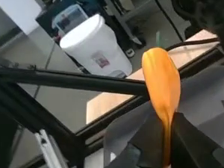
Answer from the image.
<question>Is the separation between the orange pepper near (161,90) and the camera under 56 mm? Return a boolean.</question>
<answer>False</answer>
<question>depth from camera for the surface at (98,105)
Report lengths in mm. Tell me briefly.</question>
<answer>About 582 mm from the camera.</answer>
<question>Determine whether the surface at (210,0) or the surface at (88,119) is closer to the camera. Answer in a sentence.</question>
<answer>The surface at (210,0) is nearer.</answer>
<question>Determine whether the surface at (140,33) is positioned farther from the camera than the surface at (107,159). Return a boolean.</question>
<answer>True</answer>
<question>Tell me the distance from the camera to the surface at (133,26). Report lengths in mm. Tell me briefly.</question>
<answer>2742 mm or so.</answer>
<question>How far does the surface at (115,75) lie from the point of view of this shot (mm)? Tell me briefly.</question>
<answer>2205 mm.</answer>
<question>How far is it from the surface at (210,0) over to the orange pepper near (161,90) (mm)? Tell me briefly.</question>
<answer>Close to 282 mm.</answer>
<question>Measure the surface at (140,33) to the surface at (107,159), straight line. Report lengths in mm. Tell me briefly.</question>
<answer>Estimated: 2403 mm.</answer>
